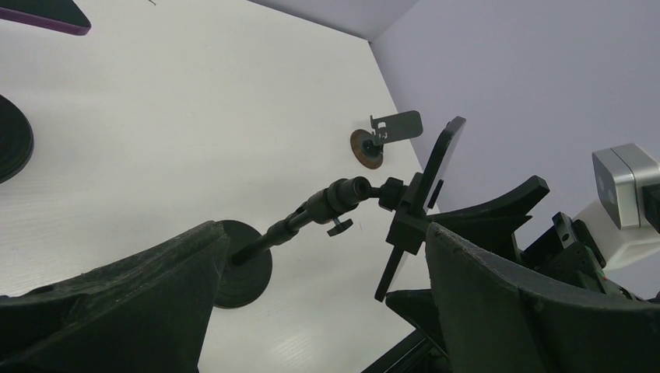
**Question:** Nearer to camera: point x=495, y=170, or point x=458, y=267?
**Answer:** point x=458, y=267

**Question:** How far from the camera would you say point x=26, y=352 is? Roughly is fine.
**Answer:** 57 millimetres

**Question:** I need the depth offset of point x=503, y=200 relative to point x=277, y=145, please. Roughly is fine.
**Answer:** -282 millimetres

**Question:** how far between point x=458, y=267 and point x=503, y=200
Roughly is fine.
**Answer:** 212 millimetres

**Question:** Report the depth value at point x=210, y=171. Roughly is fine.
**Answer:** 470 millimetres

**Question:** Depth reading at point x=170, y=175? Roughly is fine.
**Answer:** 430 millimetres

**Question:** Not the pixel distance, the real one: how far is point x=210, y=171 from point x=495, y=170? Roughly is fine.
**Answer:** 634 millimetres

